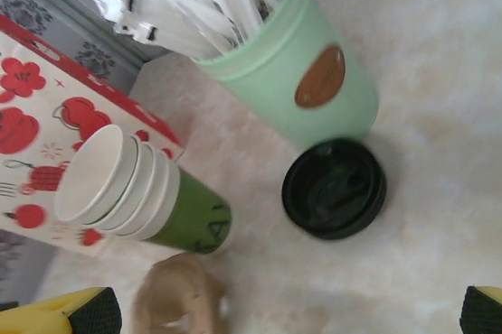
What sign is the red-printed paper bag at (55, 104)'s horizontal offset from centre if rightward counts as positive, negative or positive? Negative.
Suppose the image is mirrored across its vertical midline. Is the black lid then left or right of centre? Left.
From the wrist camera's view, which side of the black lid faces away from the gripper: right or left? Right.
